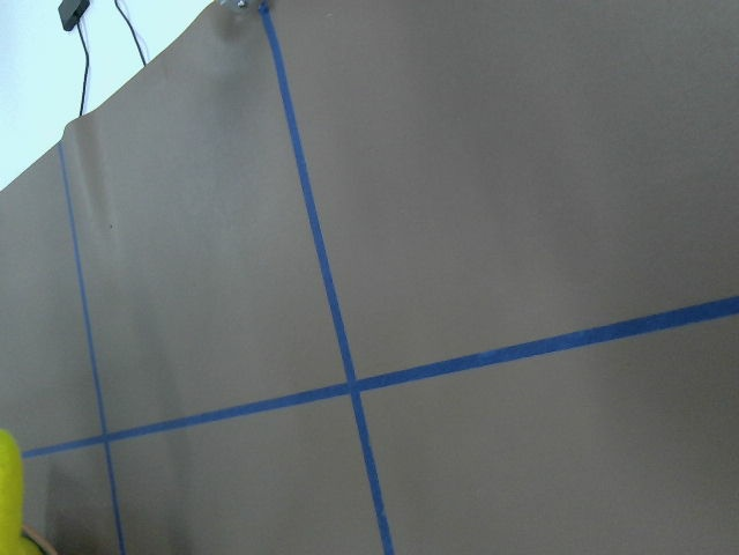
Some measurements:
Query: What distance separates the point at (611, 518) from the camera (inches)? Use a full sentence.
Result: The point at (611, 518) is at a depth of 12.1 in.
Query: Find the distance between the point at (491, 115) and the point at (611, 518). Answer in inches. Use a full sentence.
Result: The point at (491, 115) and the point at (611, 518) are 10.3 in apart.
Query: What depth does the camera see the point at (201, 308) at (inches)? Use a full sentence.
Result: Looking through the camera, the point at (201, 308) is about 19.4 in away.
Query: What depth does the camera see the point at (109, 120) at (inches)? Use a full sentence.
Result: The camera is separated from the point at (109, 120) by 23.1 in.
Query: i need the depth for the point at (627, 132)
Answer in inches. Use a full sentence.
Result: The z-distance from the camera to the point at (627, 132) is 12.5 in.
